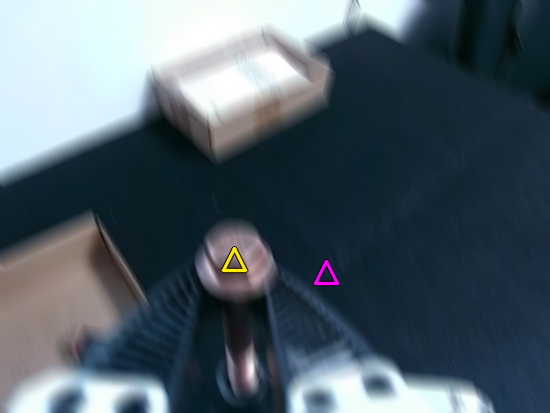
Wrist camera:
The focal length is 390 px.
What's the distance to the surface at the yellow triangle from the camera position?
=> 4.3 inches
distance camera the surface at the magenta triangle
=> 15.1 inches
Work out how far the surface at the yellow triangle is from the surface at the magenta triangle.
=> 11.3 inches
